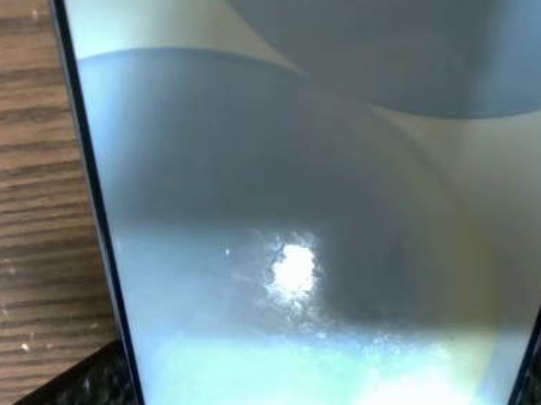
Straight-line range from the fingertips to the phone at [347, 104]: 58 mm.
